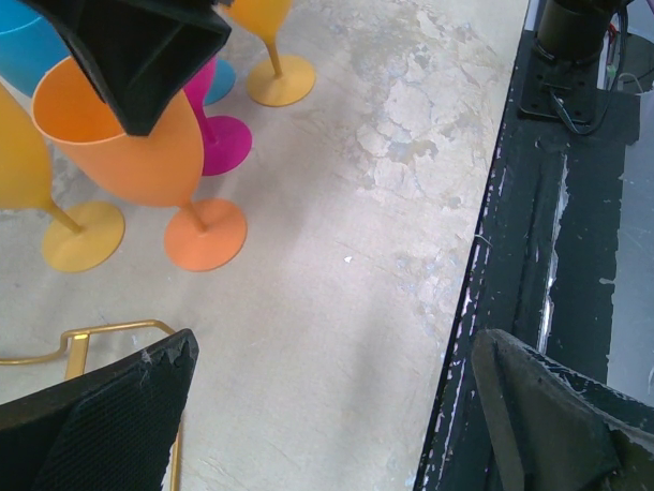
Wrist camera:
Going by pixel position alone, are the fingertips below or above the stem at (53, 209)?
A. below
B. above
A
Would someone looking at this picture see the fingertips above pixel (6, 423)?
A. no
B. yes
B
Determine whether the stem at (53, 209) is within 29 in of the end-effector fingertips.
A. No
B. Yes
B
